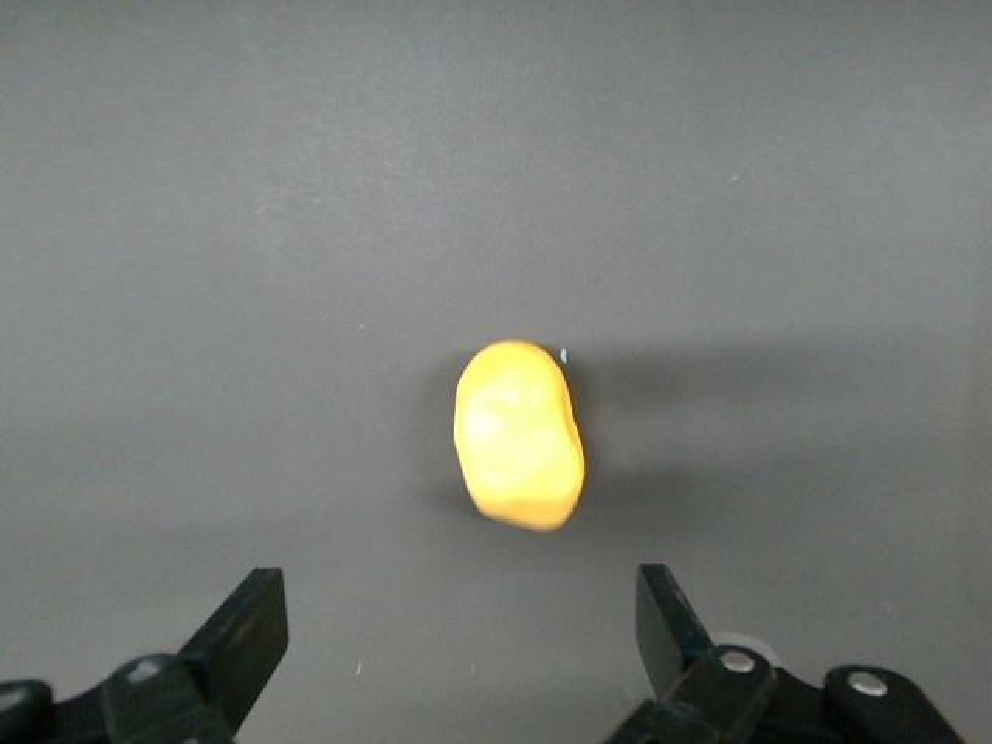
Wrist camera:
> how far do I still have to push forward to be even with the potato
[cm] Roughly is fine. Spell it out.
eleven centimetres
> Move the jaws to point at the potato: how far each way? [cm] Roughly is fine. Spell it out.
right: two centimetres; up: three centimetres
